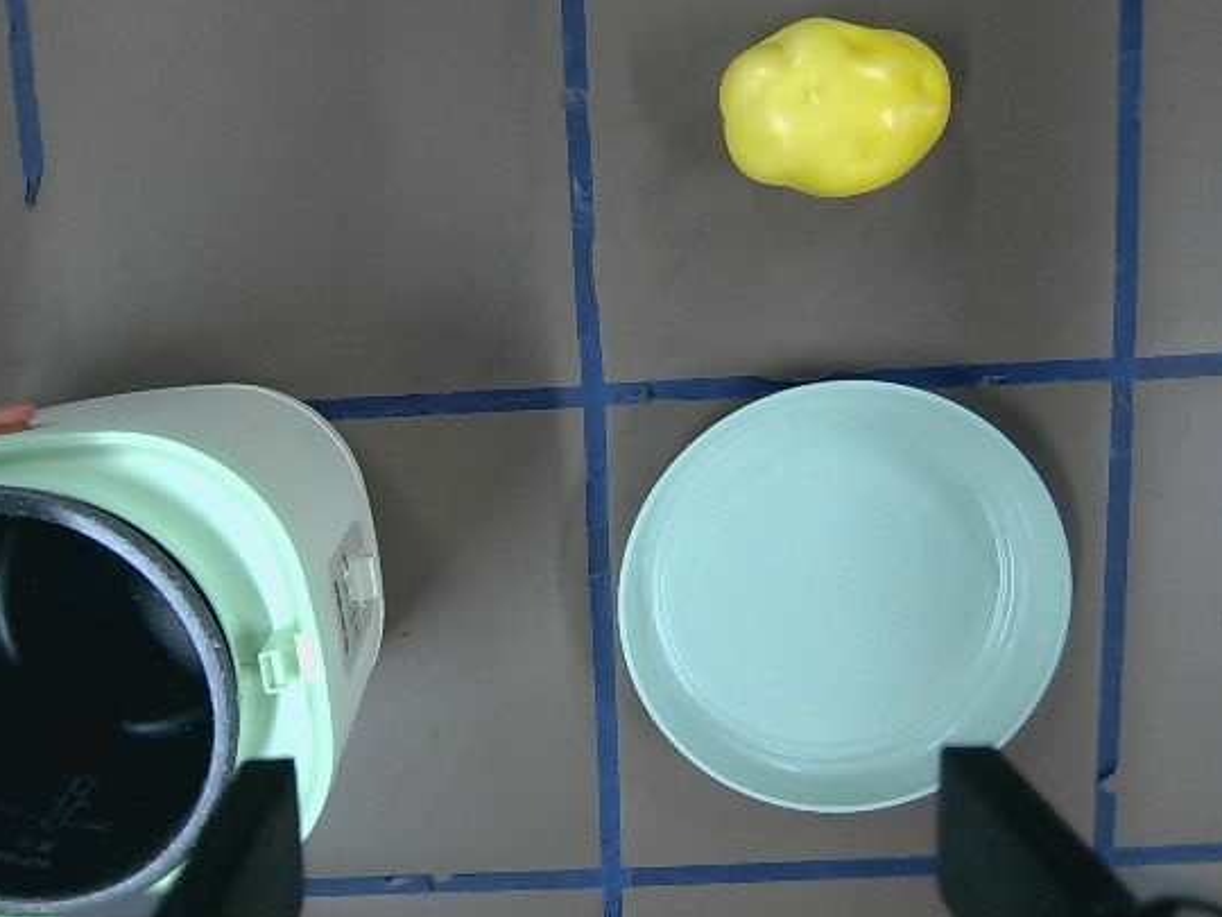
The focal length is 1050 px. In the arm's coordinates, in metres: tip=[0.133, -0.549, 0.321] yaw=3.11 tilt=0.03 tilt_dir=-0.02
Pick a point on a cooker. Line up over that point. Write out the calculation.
Cooker: pixel (78, 644)
Spot straight below the gripper: (587, 453)
Error right in the picture ≈ -0.212 m
Error up in the picture ≈ -0.066 m
Picture right, in the arm's axes = (cos(yaw), sin(yaw)) = (cos(3.11), sin(3.11)) = (-1.000, 0.032)
Picture up, in the arm's axes = (-sin(yaw), cos(yaw)) = (-0.032, -1.000)
Move = error right * picture right + error up * picture up = -0.212 * (-1.000, 0.032) + (-0.066) * (-0.032, -1.000) = (0.214, 0.059) m
Target = tip + move = (0.133, -0.549) + (0.214, 0.059) = (0.347, -0.490) m
Distance to move = sqrt(0.214^2 + 0.059^2) = 0.222 m
Lined up already (within 0.02 m)? 0.222 >= 0.02, so no
